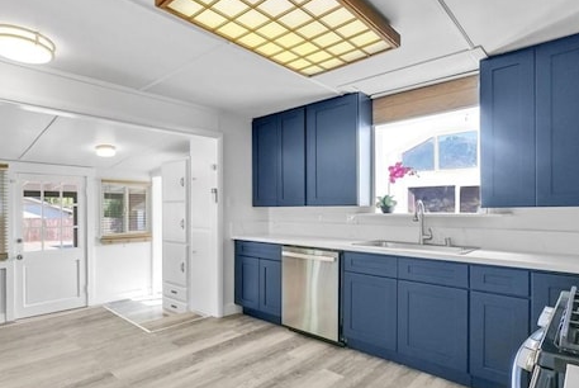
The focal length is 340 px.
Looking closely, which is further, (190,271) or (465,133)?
(190,271)

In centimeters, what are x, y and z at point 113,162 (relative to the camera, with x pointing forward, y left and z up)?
(459, 252, 44)

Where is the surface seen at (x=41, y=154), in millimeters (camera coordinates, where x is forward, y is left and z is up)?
(3731, 2972, 480)

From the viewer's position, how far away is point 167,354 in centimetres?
284

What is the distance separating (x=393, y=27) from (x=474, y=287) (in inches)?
71.1

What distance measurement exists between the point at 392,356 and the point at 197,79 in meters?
2.84

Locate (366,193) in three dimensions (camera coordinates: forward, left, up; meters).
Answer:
(3.62, -0.76, 0.00)

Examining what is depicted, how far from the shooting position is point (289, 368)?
2710mm

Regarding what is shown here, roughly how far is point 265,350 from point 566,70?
9.91 feet

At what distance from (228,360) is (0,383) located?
5.61 feet

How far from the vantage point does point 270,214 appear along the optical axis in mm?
4566

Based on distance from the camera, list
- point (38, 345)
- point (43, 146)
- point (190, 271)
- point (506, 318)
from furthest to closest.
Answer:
point (190, 271) → point (43, 146) → point (38, 345) → point (506, 318)

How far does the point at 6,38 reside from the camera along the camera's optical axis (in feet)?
5.97

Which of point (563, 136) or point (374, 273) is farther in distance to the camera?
point (374, 273)

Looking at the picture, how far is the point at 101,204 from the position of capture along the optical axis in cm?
471

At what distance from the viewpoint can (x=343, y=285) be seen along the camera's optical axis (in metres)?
3.18

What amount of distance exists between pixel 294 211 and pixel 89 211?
2867 mm

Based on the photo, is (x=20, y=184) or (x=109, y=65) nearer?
(x=109, y=65)

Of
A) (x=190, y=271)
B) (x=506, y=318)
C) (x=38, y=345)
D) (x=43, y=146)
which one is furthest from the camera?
(x=190, y=271)

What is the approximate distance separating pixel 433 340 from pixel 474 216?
3.44ft

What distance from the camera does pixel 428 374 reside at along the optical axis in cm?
273

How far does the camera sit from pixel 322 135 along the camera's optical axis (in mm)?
3770

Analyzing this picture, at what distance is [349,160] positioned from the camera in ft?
11.7
